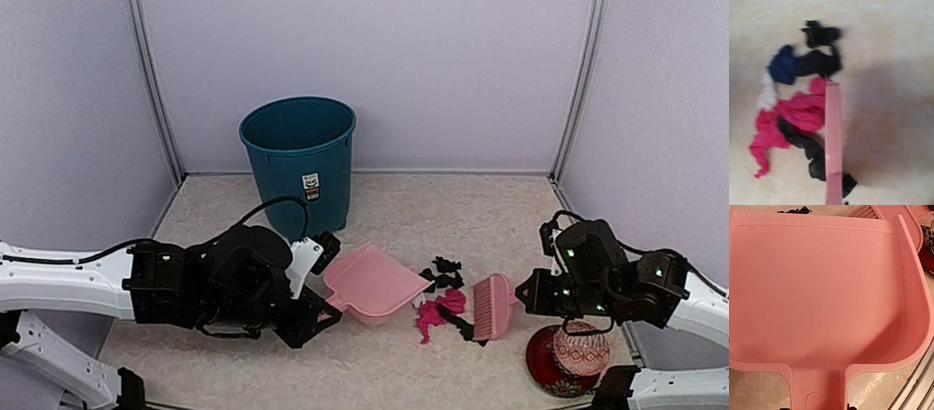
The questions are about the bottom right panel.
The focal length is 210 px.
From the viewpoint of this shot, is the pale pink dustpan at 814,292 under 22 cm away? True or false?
True
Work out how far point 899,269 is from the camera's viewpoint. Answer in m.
Looks like 0.145 m.
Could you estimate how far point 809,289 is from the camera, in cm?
I'd estimate 13.4 cm.
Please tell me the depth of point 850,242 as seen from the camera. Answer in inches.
5.9 in or so.
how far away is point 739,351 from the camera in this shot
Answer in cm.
Close to 11.4 cm.
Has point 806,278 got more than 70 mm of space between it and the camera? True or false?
True
